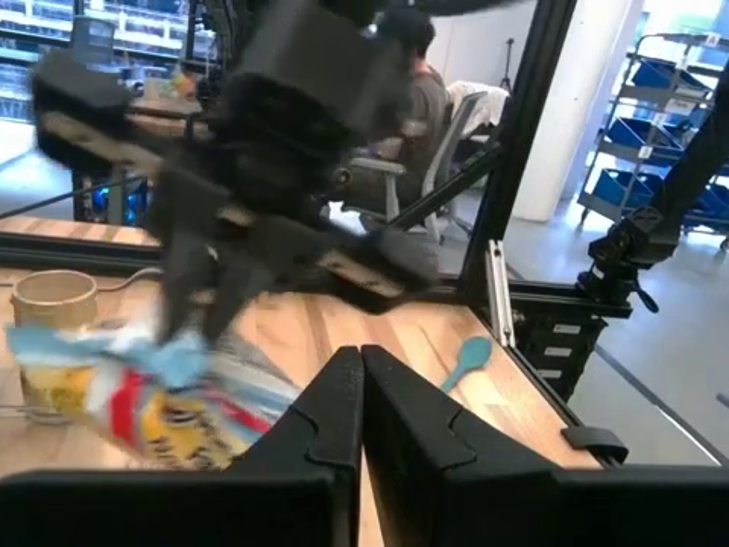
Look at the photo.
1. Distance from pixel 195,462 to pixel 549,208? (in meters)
In the real scene, pixel 549,208 and pixel 195,462 are separated by 4.20 metres, point to point.
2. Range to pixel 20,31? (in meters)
Pixel 20,31 sits 3.39 metres from the camera.
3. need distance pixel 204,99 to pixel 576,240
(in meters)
Measured point to point, pixel 204,99 and pixel 576,240 are 3.08 metres apart.
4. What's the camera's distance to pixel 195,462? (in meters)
The camera is separated from pixel 195,462 by 0.18 metres.
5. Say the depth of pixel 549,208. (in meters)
The distance between the lens and pixel 549,208 is 4.05 metres.
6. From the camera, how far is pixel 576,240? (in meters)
Seen from the camera, pixel 576,240 lies at a depth of 3.97 metres.
